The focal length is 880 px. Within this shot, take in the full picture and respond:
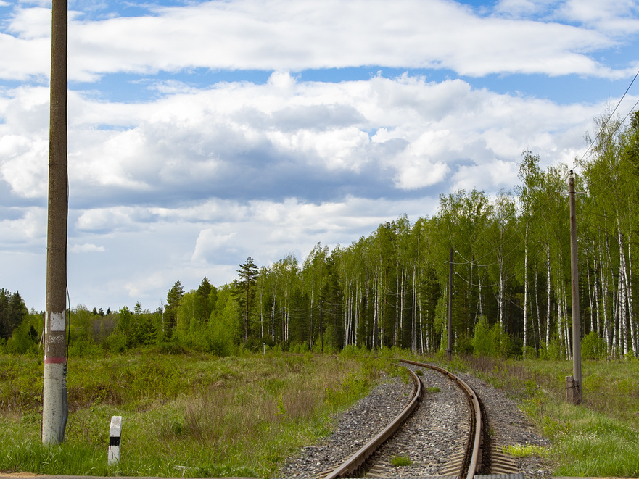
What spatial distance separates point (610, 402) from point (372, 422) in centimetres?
804

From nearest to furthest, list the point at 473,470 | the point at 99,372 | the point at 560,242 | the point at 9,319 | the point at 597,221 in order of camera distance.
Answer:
the point at 473,470 → the point at 99,372 → the point at 597,221 → the point at 560,242 → the point at 9,319

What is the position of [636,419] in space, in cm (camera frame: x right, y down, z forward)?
(702, 400, 1887)

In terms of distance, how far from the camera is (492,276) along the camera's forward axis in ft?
204

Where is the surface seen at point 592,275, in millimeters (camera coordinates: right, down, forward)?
(17543, 2335, 54837)

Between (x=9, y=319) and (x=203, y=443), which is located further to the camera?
(x=9, y=319)

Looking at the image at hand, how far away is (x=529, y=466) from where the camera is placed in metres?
12.1

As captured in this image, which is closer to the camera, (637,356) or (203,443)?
(203,443)

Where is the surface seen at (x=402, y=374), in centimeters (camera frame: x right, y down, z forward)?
(335, 534, 3457)

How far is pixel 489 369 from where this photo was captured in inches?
1561

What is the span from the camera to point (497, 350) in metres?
52.8

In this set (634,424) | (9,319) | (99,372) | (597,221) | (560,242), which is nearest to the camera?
(634,424)

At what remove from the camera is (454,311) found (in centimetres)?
7042

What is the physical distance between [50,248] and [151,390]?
1192 centimetres

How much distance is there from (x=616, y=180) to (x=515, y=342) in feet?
98.1

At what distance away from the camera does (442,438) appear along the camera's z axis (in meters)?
15.5

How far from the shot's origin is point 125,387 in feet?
79.7

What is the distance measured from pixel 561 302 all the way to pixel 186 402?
3727 centimetres

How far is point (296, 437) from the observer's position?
569 inches

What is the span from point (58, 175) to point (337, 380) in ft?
53.7

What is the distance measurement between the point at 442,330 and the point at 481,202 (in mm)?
14876

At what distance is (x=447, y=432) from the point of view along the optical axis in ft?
53.1

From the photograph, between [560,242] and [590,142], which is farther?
[560,242]
